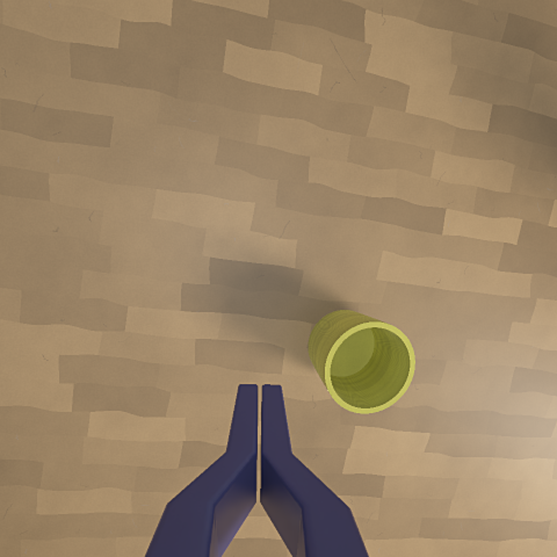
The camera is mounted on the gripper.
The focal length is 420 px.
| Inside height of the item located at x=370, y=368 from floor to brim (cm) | 3.6 |
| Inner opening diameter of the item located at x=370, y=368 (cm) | 4.4 |
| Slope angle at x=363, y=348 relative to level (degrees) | 0 |
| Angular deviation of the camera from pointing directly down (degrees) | 16 |
